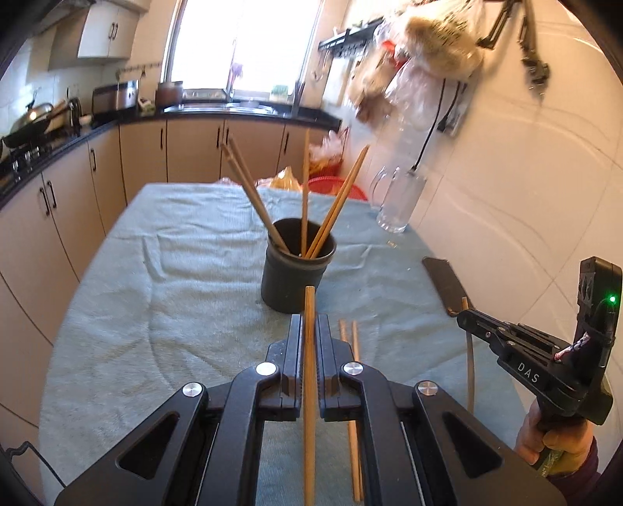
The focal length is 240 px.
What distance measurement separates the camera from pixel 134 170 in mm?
1182

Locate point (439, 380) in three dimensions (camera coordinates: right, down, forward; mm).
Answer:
(182, 170, 271)

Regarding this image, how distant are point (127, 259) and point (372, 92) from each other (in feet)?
3.35

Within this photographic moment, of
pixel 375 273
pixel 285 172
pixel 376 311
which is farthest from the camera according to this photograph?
pixel 285 172

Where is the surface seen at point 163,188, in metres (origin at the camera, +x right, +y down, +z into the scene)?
(-0.350, -0.169, 0.479)

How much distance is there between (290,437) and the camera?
0.19 m

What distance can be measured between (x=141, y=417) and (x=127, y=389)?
0.118 ft

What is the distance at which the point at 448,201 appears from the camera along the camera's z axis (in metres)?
0.61

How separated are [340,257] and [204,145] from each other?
4.145 ft

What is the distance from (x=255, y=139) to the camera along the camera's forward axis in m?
1.29

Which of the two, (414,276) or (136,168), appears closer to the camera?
(414,276)

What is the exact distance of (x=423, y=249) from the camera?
53.8cm

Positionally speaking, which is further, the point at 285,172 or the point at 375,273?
the point at 285,172

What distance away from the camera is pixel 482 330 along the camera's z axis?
16.2cm

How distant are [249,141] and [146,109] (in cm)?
92.1

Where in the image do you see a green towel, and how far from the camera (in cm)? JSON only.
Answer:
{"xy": [175, 272], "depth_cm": 31.2}

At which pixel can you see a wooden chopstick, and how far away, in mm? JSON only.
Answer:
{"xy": [310, 304], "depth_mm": 134}

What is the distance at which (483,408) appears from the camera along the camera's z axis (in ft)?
0.77

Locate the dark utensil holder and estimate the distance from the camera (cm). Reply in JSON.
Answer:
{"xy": [298, 272], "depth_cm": 26.1}

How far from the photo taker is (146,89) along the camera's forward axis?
1182 millimetres
